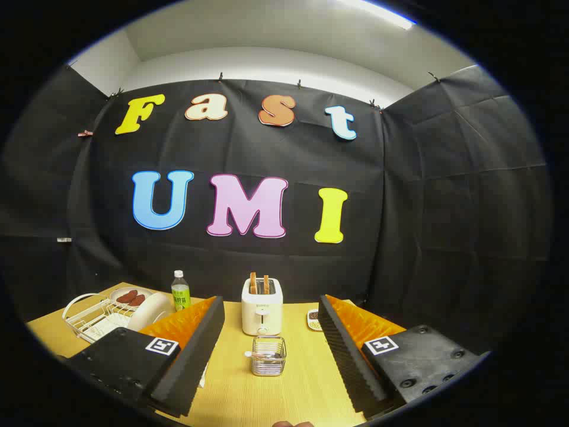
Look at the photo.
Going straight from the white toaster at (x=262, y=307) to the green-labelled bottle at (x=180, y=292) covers 26.8 cm.
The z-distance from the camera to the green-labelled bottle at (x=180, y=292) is 49.9 cm.
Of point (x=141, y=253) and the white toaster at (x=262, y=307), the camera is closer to the white toaster at (x=262, y=307).
